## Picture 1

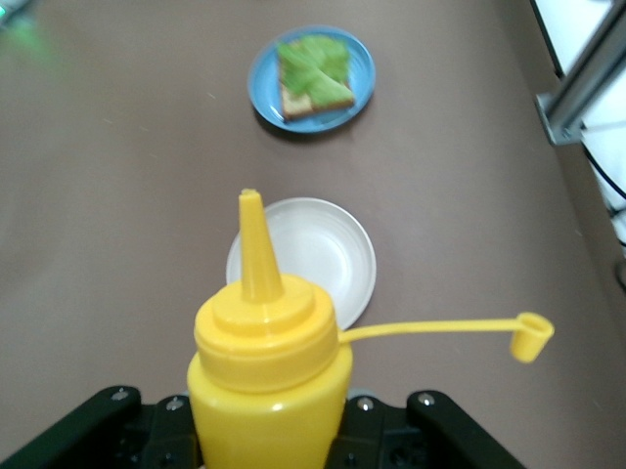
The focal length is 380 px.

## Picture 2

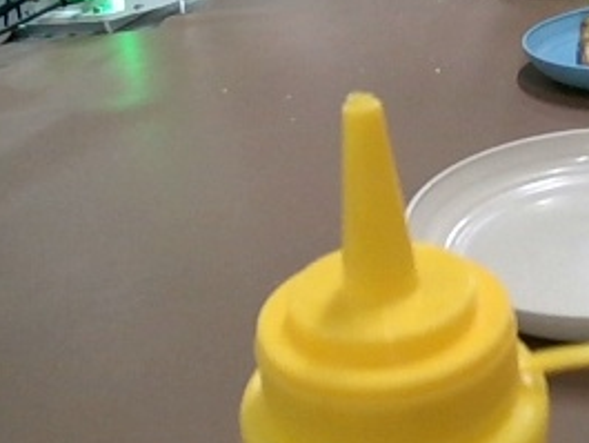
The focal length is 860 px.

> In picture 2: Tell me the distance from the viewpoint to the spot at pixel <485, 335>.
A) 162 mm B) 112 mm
B
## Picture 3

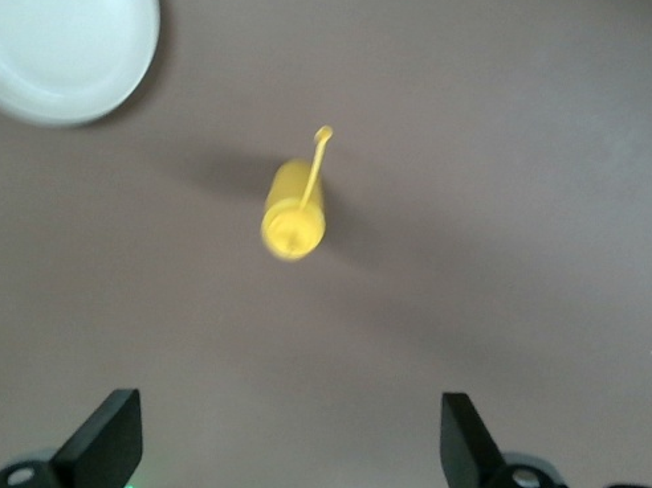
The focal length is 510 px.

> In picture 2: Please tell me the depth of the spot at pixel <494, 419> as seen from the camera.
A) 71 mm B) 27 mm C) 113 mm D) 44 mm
C
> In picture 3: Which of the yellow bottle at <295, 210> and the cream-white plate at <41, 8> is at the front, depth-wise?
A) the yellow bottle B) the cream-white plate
A
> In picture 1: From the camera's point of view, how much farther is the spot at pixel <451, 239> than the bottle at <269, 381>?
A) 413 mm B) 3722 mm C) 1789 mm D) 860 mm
A
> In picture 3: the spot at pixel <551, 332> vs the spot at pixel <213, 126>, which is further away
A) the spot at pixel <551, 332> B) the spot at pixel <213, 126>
A
